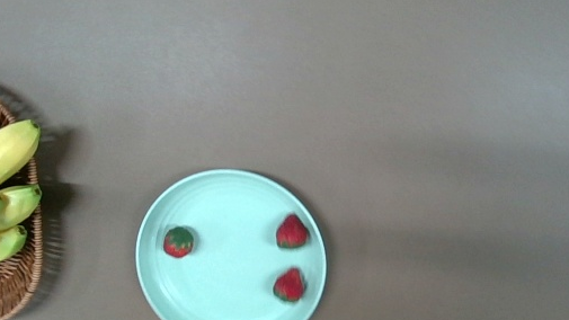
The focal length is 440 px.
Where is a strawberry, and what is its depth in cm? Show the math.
Position in the image: (291, 236)
Opposite edges: (279, 246), (302, 223)
Size in the image = √((302 − 279)² + (246 − 223)²) = 33 px
Actual size ≈ 3.3 cm
Distance from the camera = focal length × actual size / size in the image = 440 × 3.3 / 33 = 44.0 cm
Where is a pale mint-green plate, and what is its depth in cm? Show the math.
Position in the image: (213, 295)
Opposite edges: (136, 260), (326, 260)
Size in the image = 326 − 136 = 190 px
Actual size ≈ 19.6 cm
Distance from the camera = focal length × actual size / size in the image = 440 × 19.6 / 190 = 45.4 cm
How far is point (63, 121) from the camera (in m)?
0.46
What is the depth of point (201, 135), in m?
0.45
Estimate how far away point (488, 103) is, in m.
0.42
